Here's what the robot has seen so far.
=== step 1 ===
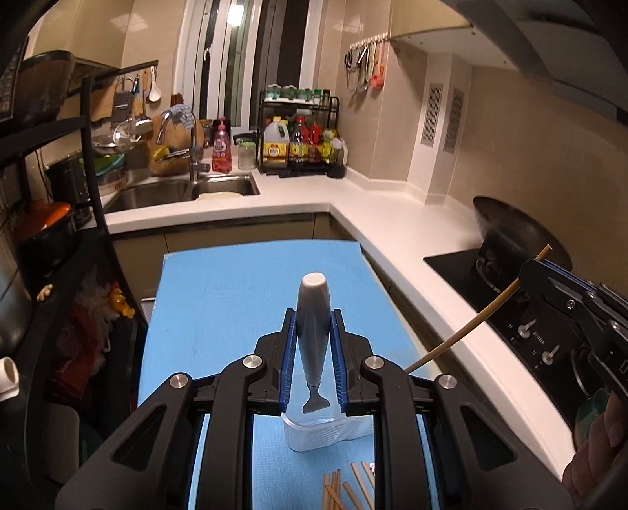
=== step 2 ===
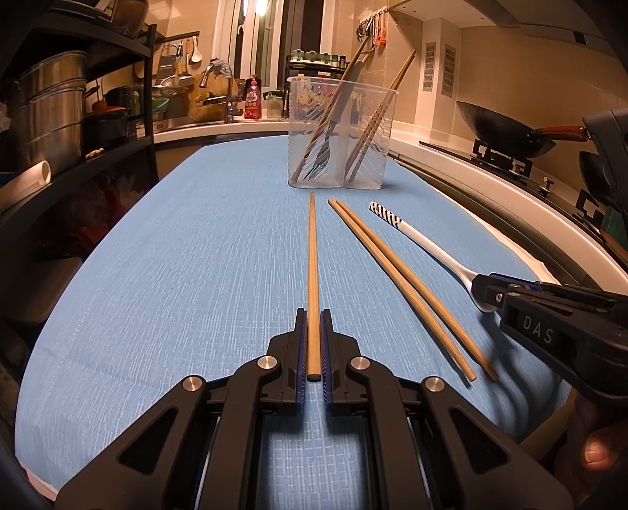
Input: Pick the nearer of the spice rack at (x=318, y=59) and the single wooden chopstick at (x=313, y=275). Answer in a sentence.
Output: It looks like the single wooden chopstick is nearer.
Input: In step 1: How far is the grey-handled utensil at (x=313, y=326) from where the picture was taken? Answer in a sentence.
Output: I'd estimate 108mm.
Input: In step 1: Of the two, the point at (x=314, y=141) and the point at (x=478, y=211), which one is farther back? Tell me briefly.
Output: Looks like the point at (x=314, y=141).
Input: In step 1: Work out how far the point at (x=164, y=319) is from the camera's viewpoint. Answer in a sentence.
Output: It's about 400mm away.
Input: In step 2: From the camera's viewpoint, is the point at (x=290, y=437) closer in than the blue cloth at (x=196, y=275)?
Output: yes
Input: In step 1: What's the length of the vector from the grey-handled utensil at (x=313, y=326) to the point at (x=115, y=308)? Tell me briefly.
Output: Close to 972mm.
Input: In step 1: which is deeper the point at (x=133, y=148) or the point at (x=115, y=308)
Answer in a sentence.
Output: That would be the point at (x=133, y=148).
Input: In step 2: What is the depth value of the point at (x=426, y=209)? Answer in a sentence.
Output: It's about 295mm away.
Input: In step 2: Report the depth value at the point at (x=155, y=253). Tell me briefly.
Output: About 175mm.
